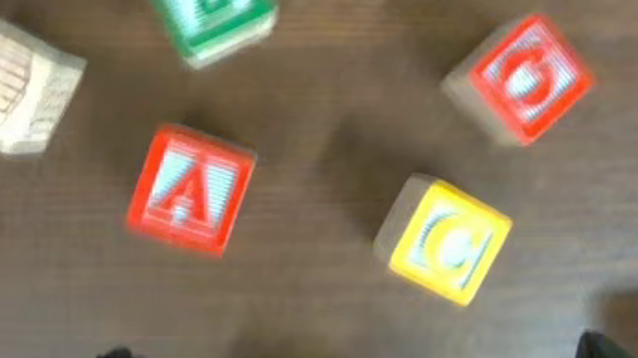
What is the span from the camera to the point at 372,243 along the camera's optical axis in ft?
0.707

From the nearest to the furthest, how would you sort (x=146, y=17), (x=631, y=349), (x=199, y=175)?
(x=199, y=175), (x=146, y=17), (x=631, y=349)

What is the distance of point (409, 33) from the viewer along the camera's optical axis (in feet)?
0.690

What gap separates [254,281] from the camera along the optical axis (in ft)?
0.700

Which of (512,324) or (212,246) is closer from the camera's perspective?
(212,246)

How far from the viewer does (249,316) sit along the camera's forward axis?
0.214 m

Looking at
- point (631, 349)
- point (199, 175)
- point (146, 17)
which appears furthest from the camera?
point (631, 349)

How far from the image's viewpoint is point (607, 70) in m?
0.219

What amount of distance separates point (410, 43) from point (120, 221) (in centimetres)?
11.9

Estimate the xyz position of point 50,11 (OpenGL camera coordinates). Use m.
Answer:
(-0.089, 0.056, -0.201)

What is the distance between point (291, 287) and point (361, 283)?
0.025 metres

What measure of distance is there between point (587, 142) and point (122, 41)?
17.1cm

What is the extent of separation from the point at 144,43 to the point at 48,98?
3.8cm

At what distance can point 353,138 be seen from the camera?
0.212 meters

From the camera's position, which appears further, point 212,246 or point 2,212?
point 2,212

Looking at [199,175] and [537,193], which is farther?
[537,193]

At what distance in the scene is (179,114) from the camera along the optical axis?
0.206m

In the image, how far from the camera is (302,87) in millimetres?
209

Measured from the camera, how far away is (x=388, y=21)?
20.9cm

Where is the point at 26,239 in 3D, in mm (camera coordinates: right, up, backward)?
(-99, -21, -206)

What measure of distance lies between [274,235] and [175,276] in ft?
0.122

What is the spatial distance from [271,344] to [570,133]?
13.4 centimetres

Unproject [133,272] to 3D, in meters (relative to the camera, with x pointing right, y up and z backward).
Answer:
(-0.064, -0.032, -0.210)
